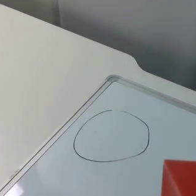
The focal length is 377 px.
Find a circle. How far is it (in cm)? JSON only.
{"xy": [113, 136], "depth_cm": 67.1}
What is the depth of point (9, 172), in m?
0.63
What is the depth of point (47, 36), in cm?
89.2
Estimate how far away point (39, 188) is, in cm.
60.6
